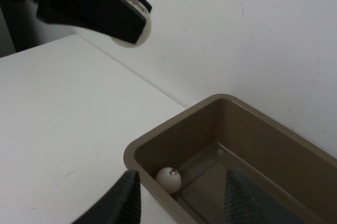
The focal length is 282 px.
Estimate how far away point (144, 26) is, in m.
0.21
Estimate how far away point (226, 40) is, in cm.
45.1
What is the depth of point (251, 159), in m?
0.49
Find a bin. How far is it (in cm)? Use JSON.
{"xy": [188, 120], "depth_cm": 45.3}
